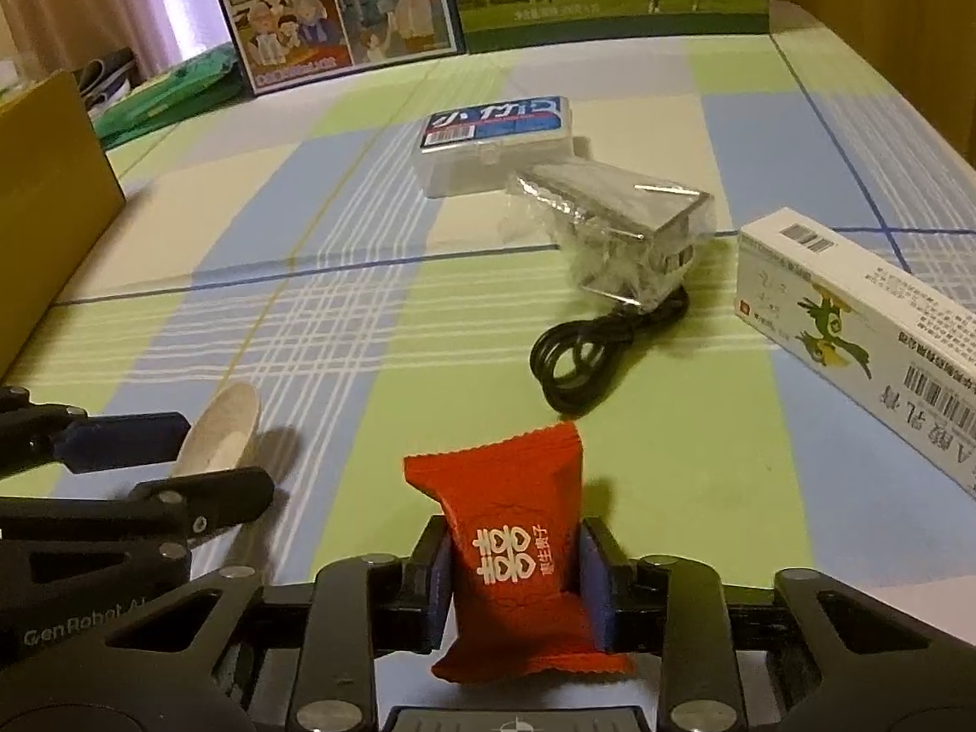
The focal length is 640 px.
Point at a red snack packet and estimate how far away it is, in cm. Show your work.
Location: (509, 499)
Endpoints: (482, 446), (532, 673)
Apparent size = sqrt((532 - 482)^2 + (673 - 446)^2) = 232 px
Physical size: about 5.2 cm
Distance = focal length * physical size / apparent size = 640 * 5.2 / 232 = 14.3 cm
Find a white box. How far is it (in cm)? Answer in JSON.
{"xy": [945, 380], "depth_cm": 15.5}
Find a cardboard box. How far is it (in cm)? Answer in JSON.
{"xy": [36, 183], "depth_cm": 33.0}
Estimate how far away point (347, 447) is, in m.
0.220
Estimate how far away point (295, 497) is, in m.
0.207
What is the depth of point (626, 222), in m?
0.216
